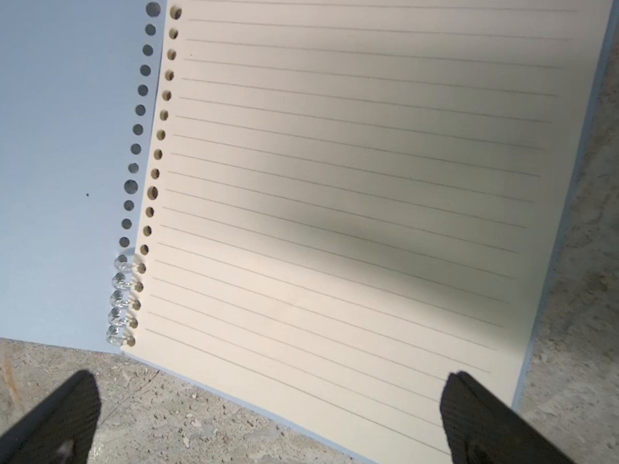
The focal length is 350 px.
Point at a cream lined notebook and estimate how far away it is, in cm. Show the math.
Pixel: (388, 26)
Edges: (157, 102), (565, 200)
Size in pixels = sqrt((565 - 157)^2 + (200 - 102)^2) = 420 px
True size: about 18.1 cm
Depth = focal length * true size / size in pixels = 350 * 18.1 / 420 = 15.1 cm
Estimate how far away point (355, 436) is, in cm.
15.6
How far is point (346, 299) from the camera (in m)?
0.155
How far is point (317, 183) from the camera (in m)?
0.156
